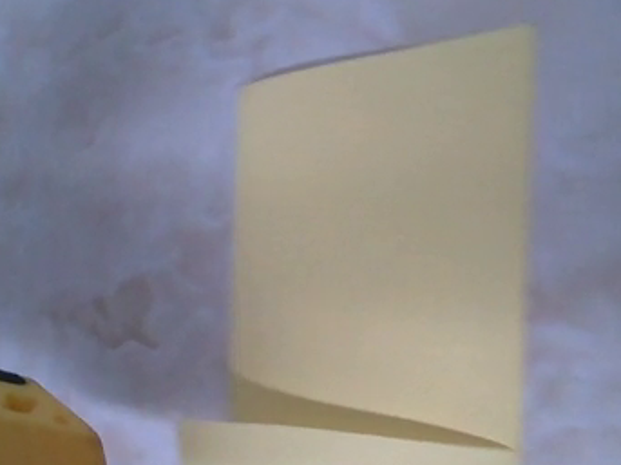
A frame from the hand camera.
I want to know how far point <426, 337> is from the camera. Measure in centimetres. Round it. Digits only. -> 18
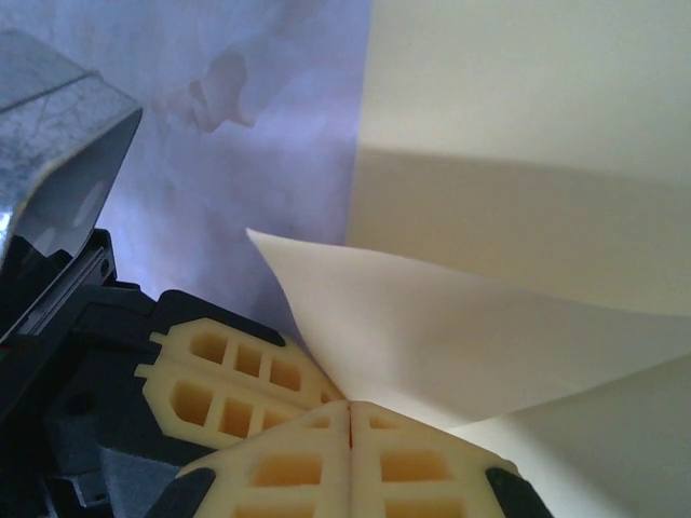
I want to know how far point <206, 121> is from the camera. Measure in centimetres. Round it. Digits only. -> 16
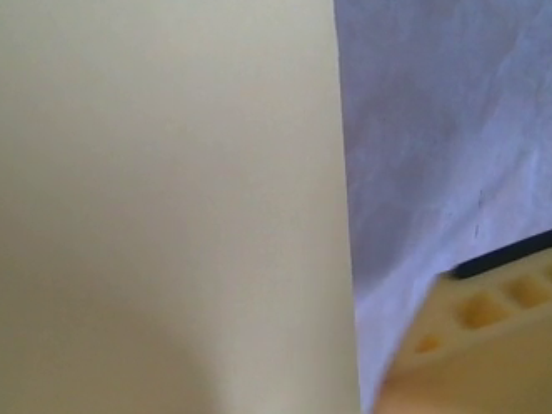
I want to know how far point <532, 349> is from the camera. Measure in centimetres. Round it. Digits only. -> 14
